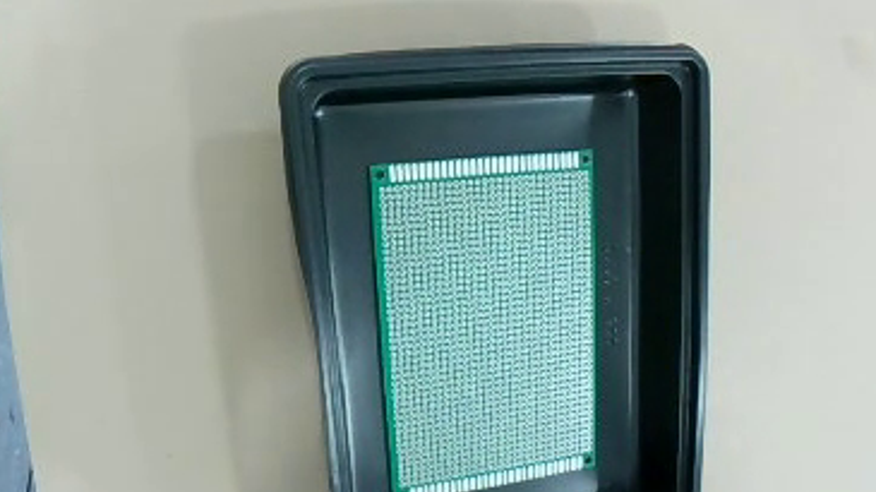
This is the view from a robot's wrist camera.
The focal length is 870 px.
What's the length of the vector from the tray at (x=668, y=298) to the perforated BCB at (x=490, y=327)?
63 millimetres
